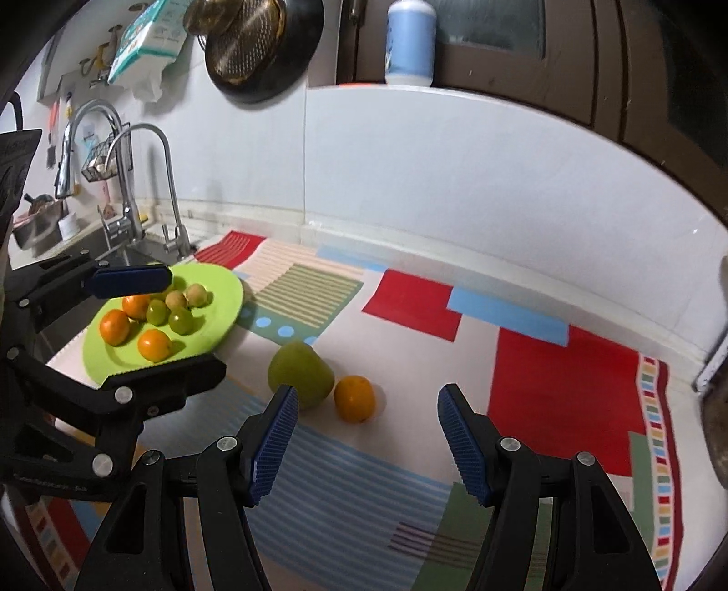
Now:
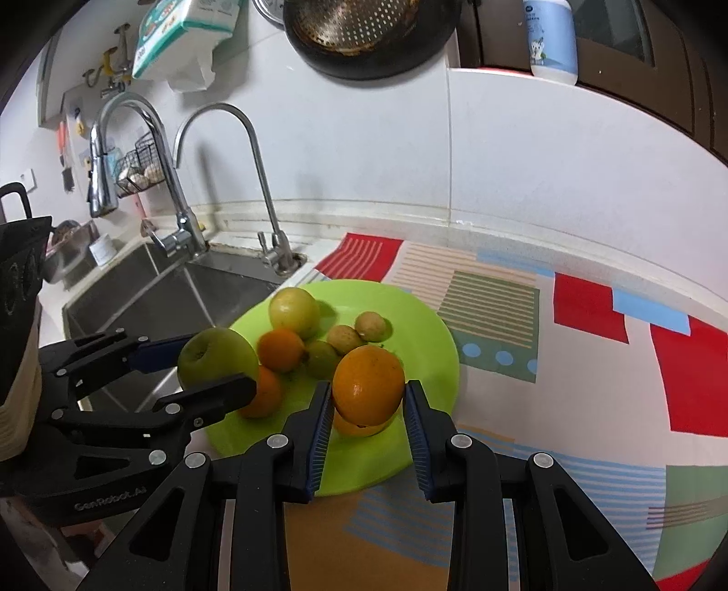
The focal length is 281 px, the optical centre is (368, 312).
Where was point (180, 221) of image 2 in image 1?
[125, 210]
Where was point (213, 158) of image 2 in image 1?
[158, 159]
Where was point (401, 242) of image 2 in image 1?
[264, 239]
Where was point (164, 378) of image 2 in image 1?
[79, 324]
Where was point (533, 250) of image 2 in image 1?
[369, 248]
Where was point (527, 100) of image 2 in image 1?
[365, 108]
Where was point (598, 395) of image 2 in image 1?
[372, 380]
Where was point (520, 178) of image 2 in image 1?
[358, 181]
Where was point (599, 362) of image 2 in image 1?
[394, 351]
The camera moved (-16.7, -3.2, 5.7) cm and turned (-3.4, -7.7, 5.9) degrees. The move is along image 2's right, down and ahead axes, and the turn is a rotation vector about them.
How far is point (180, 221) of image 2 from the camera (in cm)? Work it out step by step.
Same point in image 1: (125, 210)
Lens distortion: too large to triangulate
Estimated depth: about 46.2 cm
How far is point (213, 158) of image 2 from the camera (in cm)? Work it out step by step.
Same point in image 1: (158, 159)
Lens distortion: too large to triangulate
Estimated depth: about 45.6 cm
